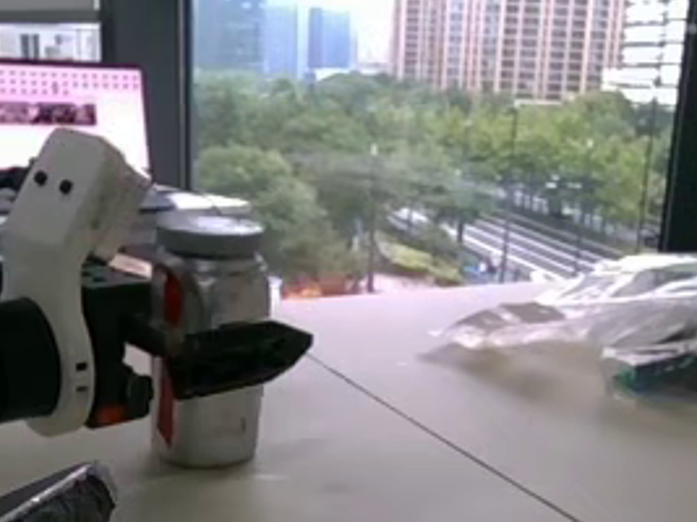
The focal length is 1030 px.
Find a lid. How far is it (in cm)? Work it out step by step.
Location: (189, 233)
Opposite edges: (157, 231), (258, 240)
Size in pixels = sqrt((258 - 157)**2 + (240 - 231)**2) = 101 px
Physical size ~ 4.4 cm
Depth = focal length * physical size / size in pixels = 1030 * 4.4 / 101 = 44.9 cm
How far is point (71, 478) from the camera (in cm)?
9.7
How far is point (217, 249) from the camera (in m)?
0.444
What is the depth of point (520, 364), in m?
0.677
